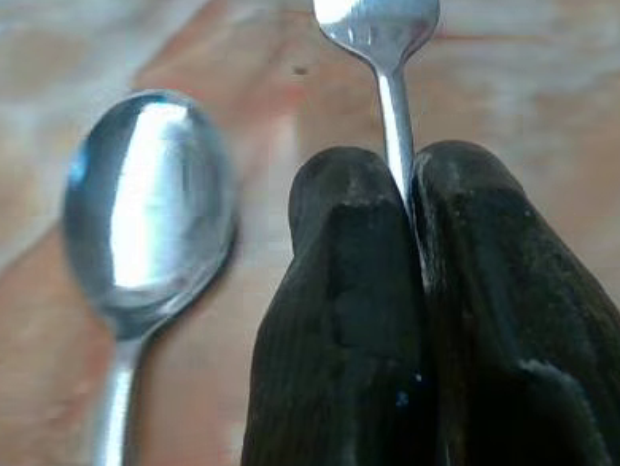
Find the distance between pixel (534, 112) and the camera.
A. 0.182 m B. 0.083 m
A
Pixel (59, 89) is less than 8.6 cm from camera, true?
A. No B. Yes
A
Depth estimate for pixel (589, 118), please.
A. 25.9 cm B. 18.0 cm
B
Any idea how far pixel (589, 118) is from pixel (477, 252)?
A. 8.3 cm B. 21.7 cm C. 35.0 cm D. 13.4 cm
D
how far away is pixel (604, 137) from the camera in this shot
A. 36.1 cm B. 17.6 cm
B
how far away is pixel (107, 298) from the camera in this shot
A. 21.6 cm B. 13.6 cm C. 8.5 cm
B
